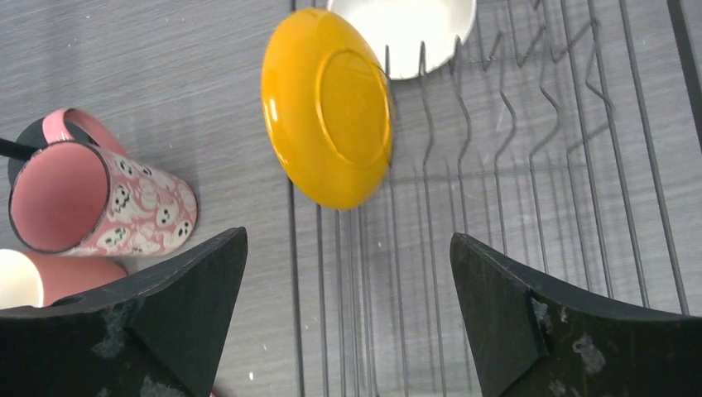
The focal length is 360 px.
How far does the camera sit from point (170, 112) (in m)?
0.40

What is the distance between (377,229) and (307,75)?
0.16m

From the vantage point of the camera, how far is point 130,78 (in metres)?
0.41

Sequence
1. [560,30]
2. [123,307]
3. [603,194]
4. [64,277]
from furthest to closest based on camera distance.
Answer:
[560,30]
[603,194]
[64,277]
[123,307]

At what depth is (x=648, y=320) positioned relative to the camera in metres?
0.05

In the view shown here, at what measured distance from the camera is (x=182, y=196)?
34.3cm

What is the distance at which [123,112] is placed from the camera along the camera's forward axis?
1.327 ft

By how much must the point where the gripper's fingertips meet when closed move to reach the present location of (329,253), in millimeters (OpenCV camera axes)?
(-19, 35, 193)

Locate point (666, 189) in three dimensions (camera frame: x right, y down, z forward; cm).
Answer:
(27.2, -0.9, 30.7)

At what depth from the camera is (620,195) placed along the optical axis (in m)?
0.31

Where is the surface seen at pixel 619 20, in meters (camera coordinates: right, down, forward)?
(0.254, -0.171, 0.337)

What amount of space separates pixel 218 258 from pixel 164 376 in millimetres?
42

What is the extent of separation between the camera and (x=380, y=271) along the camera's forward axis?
13.09 inches

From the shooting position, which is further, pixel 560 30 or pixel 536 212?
pixel 560 30

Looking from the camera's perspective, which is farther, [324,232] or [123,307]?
[324,232]

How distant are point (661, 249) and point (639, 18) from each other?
8.50 inches

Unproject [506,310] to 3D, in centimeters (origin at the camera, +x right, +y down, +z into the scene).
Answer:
(4.1, 3.0, 9.6)

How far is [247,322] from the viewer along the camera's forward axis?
1.126 ft

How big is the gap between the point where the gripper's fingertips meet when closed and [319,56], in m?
0.14

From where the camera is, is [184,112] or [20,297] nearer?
[20,297]

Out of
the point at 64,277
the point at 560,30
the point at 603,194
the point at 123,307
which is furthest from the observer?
the point at 560,30

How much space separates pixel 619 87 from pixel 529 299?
0.34 m

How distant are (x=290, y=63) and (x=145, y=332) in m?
0.18

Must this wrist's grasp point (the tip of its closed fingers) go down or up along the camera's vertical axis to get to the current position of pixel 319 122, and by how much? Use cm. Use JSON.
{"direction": "up", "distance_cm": 6.7}

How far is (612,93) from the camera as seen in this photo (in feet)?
1.07

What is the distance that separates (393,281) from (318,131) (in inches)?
6.50

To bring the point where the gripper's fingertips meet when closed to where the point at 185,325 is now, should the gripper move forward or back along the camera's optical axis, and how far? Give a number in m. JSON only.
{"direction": "back", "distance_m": 0.051}
